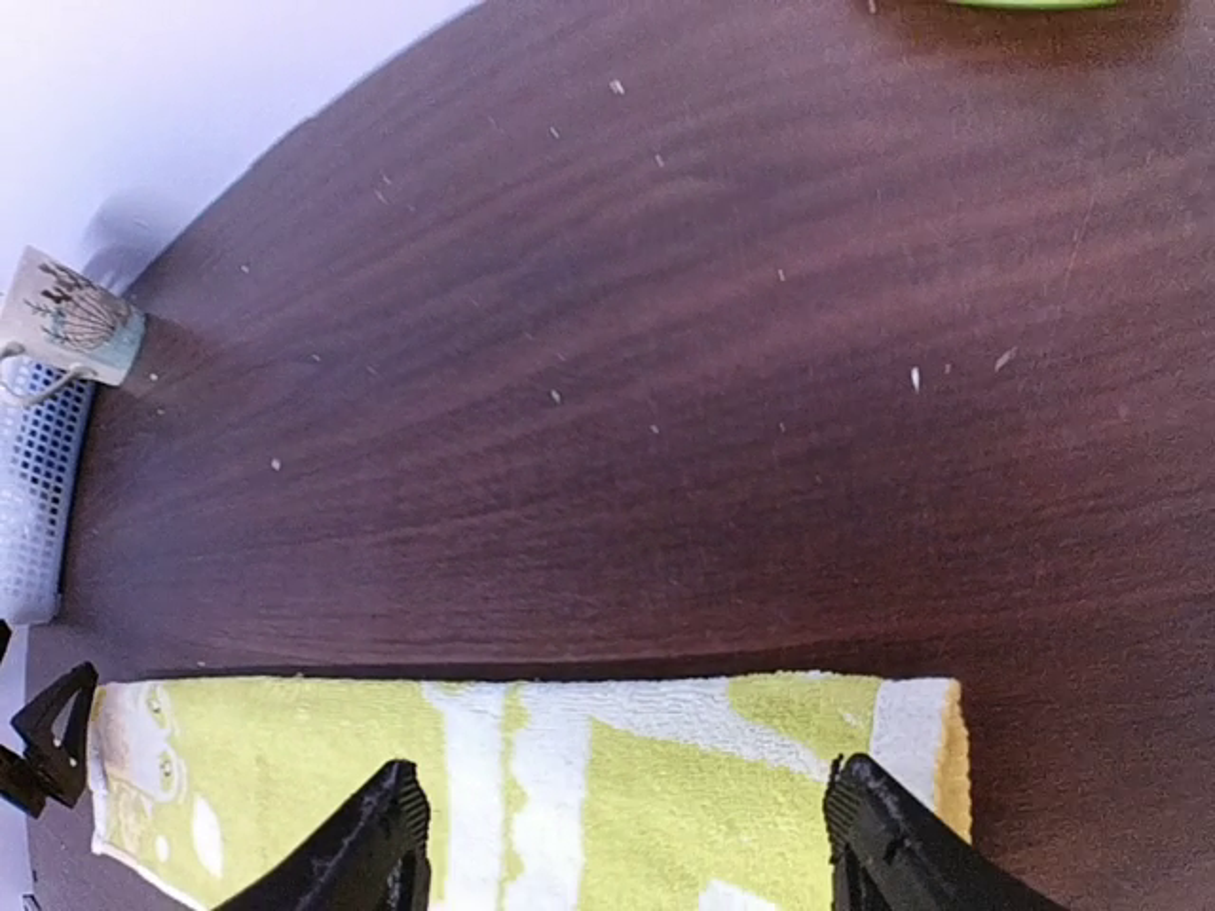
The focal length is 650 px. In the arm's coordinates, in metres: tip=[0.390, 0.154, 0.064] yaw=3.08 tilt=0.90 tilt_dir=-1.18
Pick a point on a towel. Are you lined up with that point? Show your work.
Towel: pixel (655, 796)
Spot straight below the gripper: (735, 760)
Error right in the picture ≈ -0.020 m
Error up in the picture ≈ -0.009 m
Picture right, in the arm's axes = (cos(yaw), sin(yaw)) = (cos(3.08), sin(3.08)) = (-0.998, 0.062)
Picture up, in the arm's axes = (-sin(yaw), cos(yaw)) = (-0.062, -0.998)
Move = error right × picture right + error up × picture up = -0.020 × (-0.998, 0.062) + (-0.009) × (-0.062, -0.998) = (0.021, 0.008) m
New position = tip + move = (0.390, 0.154) + (0.021, 0.008) = (0.411, 0.162) m
Length of the move = √(0.021² + 0.008²) = 0.022 m
Lined up (within 0.02 m)? 0.022 ≥ 0.02, so no
